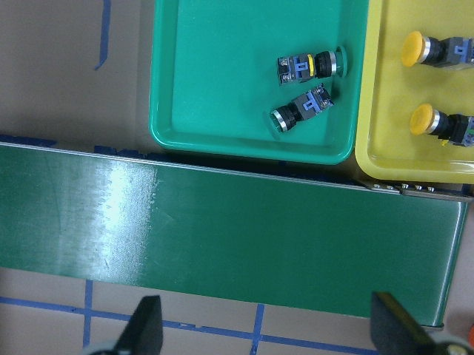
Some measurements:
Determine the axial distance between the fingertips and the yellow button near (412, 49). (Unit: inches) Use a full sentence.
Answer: Ignoring sideways offset, the yellow button near (412, 49) is ahead of the fingertips along the tool axis by 10.0 inches.
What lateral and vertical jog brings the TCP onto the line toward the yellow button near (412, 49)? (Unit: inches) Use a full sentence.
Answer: The horizontal and vertical correction to target the yellow button near (412, 49) is 7.3 inches to the right and 7.0 inches up.
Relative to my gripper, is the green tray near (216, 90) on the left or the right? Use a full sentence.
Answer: To reach the green tray near (216, 90), the hand has to go left.
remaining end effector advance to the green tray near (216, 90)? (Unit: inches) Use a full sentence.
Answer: In the gripper's forward direction, the gap from the tips to the green tray near (216, 90) measures 11.4 inches.
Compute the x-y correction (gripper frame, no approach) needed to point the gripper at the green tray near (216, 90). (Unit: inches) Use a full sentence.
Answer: Aligning the claw with the green tray near (216, 90) in the gripper's frame takes 1.6 inches to the left and 5.4 inches up.
